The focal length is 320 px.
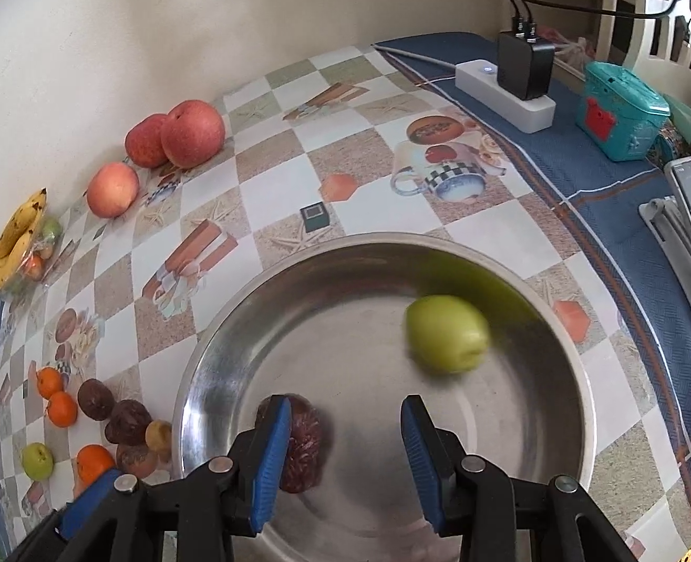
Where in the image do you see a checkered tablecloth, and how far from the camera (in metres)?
(361, 144), 0.268 metres

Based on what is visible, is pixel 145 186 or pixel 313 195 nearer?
pixel 313 195

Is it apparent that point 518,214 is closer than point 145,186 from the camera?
Yes

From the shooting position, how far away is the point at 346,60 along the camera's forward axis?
1.203 feet

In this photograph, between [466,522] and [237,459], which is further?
[237,459]

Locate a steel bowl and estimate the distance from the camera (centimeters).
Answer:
[529, 465], 13.5 centimeters

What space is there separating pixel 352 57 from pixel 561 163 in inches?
12.00

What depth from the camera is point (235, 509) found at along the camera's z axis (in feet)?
0.192

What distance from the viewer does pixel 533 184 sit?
0.221 meters

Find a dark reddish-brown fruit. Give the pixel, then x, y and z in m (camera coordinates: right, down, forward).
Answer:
(304, 452), at (-0.021, 0.085, 0.144)

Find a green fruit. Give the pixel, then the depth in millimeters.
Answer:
[447,335], 154 millimeters

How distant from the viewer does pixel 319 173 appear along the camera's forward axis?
26.4cm

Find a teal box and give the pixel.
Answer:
[621,113]

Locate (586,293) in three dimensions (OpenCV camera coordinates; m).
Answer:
(0.162, 0.003, 0.174)

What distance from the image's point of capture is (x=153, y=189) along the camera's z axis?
338 millimetres

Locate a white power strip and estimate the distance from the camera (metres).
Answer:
[502, 95], 0.257 metres

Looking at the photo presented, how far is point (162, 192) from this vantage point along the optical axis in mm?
323

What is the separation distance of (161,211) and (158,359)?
0.164 meters

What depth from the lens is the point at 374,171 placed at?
253 millimetres

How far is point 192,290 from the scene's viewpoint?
0.797 feet

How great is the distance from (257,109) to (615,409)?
46.8 cm

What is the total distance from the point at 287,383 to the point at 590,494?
208 millimetres

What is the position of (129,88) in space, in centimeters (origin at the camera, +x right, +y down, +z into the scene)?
(-31.2, -29.8, 33.3)
